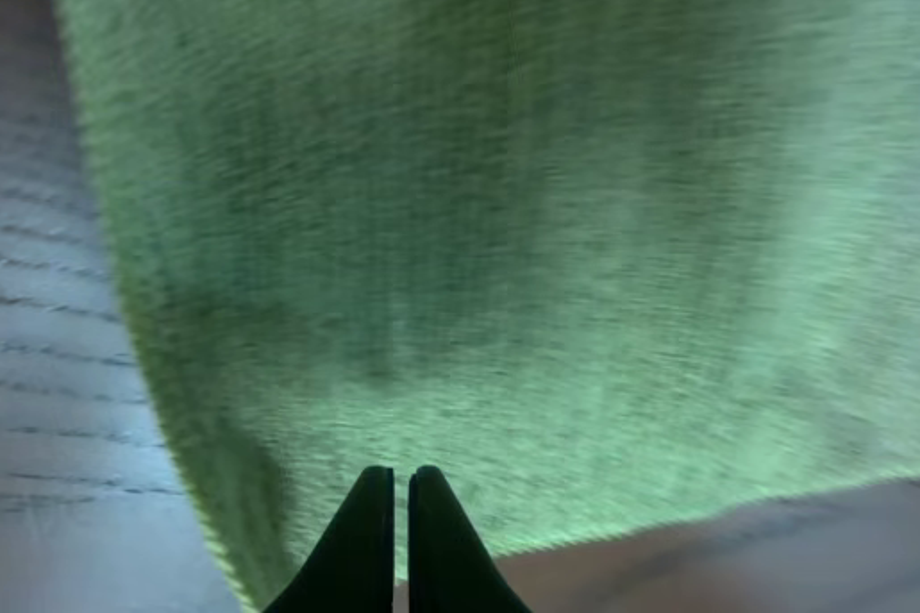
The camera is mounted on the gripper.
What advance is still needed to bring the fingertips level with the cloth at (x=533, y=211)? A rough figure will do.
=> About 3 cm, forward only.
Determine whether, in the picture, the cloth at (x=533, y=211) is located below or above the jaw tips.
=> In the picture, the cloth at (x=533, y=211) is above the jaw tips.
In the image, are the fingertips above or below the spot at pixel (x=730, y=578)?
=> The fingertips appear above the spot at pixel (x=730, y=578) in the image.
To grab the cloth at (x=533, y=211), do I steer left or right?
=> Right, as far as I can tell.
